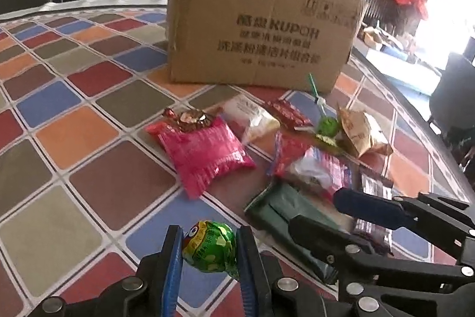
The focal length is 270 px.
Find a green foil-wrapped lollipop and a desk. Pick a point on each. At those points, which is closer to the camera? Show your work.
Green foil-wrapped lollipop: pixel (209, 251), depth ≈ 10.5 cm
Desk: pixel (7, 174), depth ≈ 19.0 cm
Depths: 10.5 < 19.0
Closer: green foil-wrapped lollipop
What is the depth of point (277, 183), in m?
0.21
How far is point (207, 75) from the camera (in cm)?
30.7
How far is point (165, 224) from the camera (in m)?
0.19
